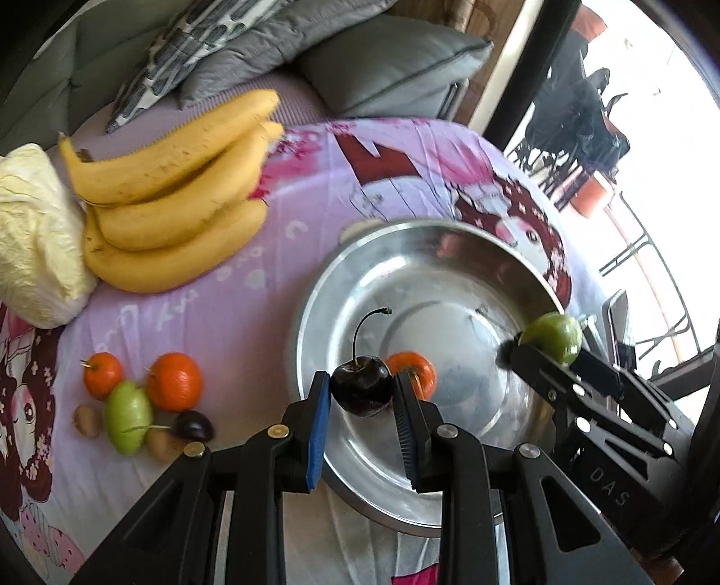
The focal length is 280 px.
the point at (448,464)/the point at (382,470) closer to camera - The point at (448,464)
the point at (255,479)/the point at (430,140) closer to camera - The point at (255,479)
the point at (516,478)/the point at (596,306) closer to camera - The point at (516,478)
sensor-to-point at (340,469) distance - 0.134 metres
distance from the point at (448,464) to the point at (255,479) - 0.055 metres
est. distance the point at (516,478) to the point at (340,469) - 0.100 metres
